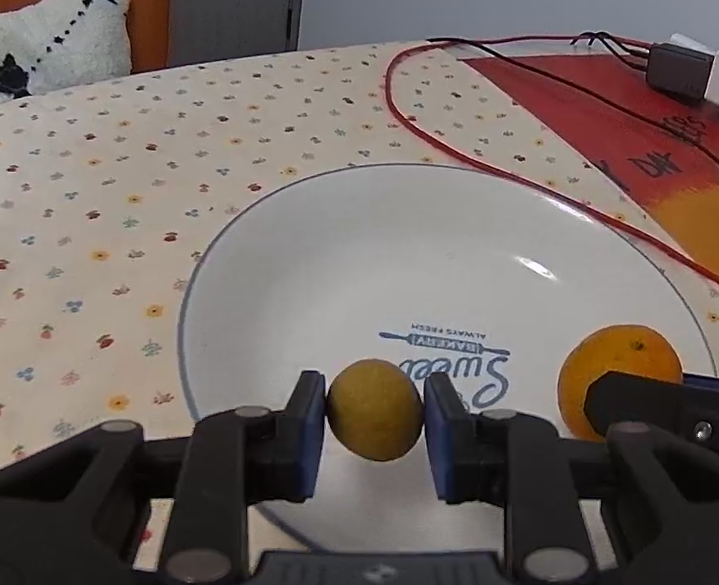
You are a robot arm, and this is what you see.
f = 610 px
Tell me how far it is between the plate located at [255, 269] and the small yellow-green citrus located at [374, 410]. [centimeters] Leave out the unit. 12.1
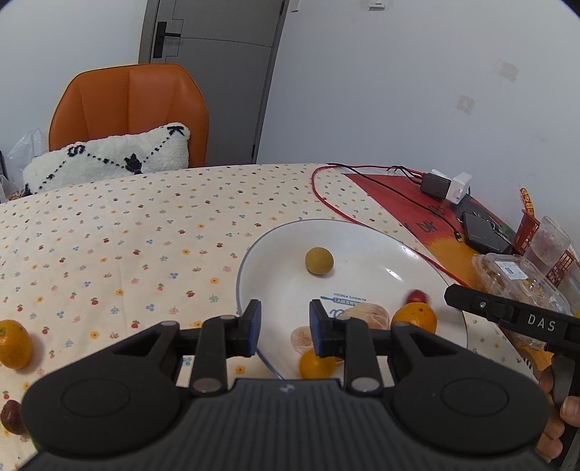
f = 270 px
Tell me how far it is between the spot at [161, 75] and the yellow-green round fruit located at [319, 261]. [centimeters] Leave out the unit. 74.9
